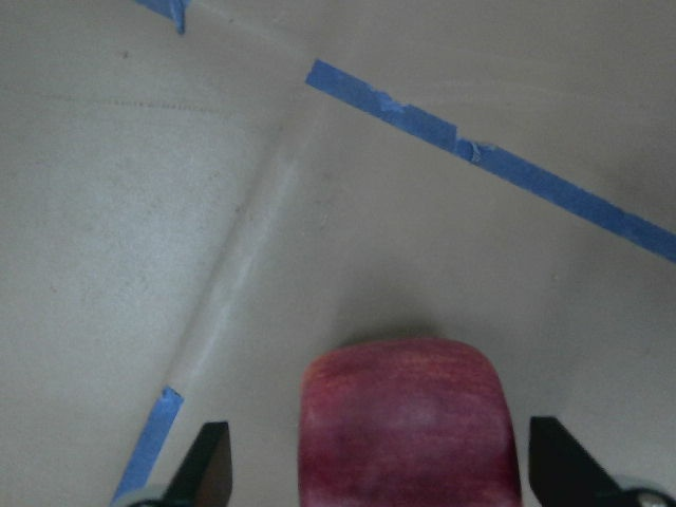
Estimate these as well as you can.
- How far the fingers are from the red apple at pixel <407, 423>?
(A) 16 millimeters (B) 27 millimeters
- (B)
